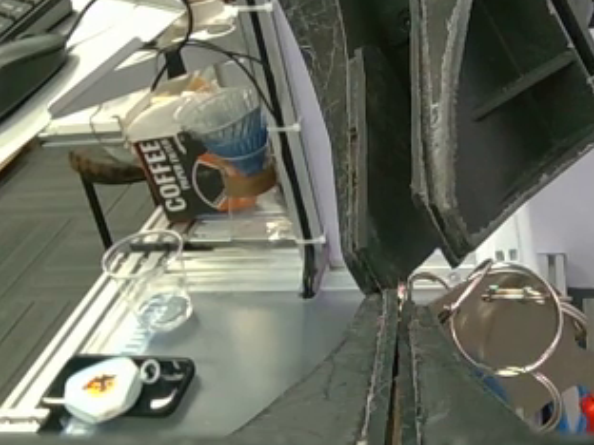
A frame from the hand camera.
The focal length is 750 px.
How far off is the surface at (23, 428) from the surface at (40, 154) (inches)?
Approximately 114.8 inches.
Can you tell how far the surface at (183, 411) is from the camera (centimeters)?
Approximately 76.3 centimeters.
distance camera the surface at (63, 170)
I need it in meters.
Approximately 3.309 meters.
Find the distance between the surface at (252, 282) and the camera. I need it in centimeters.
Approximately 92.7 centimeters.
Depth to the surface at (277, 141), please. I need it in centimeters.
Approximately 82.4 centimeters.
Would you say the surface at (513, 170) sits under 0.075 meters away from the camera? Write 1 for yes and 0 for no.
0
